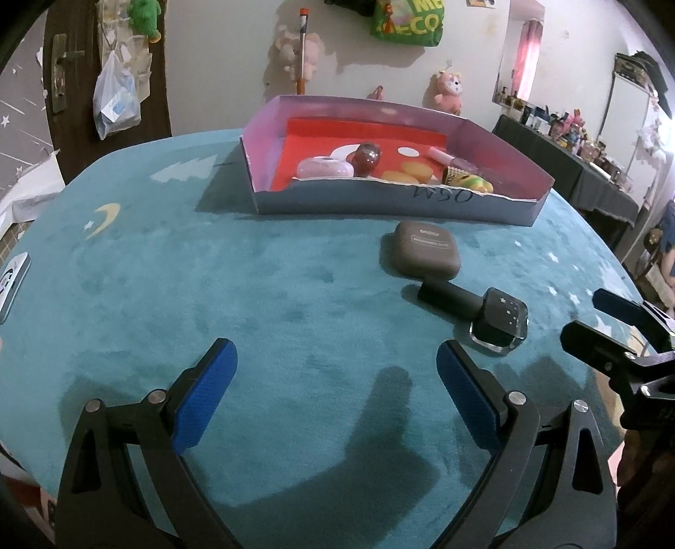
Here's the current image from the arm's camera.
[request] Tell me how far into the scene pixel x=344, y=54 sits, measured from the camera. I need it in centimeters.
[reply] Roughly 89.8cm.
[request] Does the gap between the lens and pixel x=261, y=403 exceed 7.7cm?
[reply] yep
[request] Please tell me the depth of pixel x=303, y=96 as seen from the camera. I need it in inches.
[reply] Approximately 12.4in.
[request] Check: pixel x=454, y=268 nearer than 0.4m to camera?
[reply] yep
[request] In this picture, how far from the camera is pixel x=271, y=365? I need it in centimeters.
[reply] Maybe 12.3cm.
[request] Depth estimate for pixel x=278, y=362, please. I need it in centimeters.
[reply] Somewhere near 12.4cm.
